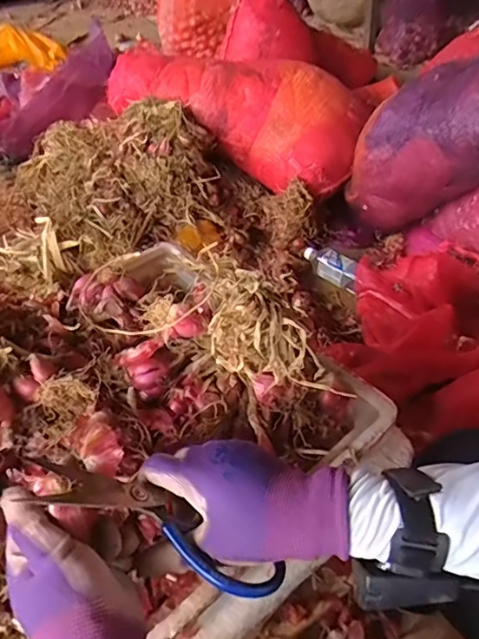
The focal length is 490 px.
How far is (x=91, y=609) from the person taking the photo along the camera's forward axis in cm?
28.0

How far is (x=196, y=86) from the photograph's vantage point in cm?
132.1

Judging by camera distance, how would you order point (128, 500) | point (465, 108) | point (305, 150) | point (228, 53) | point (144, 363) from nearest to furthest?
point (128, 500)
point (144, 363)
point (465, 108)
point (305, 150)
point (228, 53)

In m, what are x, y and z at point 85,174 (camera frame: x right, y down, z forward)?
(-0.398, -0.374, 1.261)

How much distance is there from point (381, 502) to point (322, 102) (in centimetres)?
116.2

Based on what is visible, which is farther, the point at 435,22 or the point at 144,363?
the point at 435,22

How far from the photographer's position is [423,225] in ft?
4.303

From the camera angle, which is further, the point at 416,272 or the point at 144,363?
the point at 416,272

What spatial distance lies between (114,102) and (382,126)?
80.0 cm

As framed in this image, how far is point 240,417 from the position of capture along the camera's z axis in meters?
0.472

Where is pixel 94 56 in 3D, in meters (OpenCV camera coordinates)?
(-0.548, -0.990, 1.838)

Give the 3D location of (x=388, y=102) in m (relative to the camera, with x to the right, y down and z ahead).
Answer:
(0.337, -0.490, 1.104)

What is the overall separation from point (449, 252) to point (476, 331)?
19.4 cm

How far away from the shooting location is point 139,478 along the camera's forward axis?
0.362 metres

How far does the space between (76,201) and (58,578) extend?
3.456ft

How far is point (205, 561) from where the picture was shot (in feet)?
1.075

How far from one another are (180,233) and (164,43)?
134.7cm

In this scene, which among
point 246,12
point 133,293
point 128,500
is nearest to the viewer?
point 128,500

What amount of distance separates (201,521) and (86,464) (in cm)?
14.8

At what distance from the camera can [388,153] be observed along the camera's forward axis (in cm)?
114.7

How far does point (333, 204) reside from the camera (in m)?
1.335

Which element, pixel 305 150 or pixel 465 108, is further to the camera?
pixel 305 150

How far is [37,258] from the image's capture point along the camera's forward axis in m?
0.570
